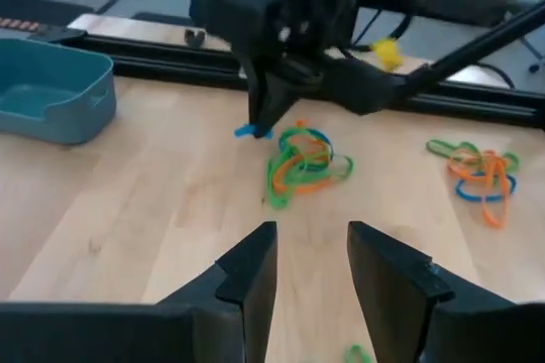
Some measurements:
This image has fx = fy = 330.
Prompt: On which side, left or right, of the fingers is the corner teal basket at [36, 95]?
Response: left

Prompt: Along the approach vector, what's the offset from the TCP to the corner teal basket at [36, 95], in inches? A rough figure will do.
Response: 12 in

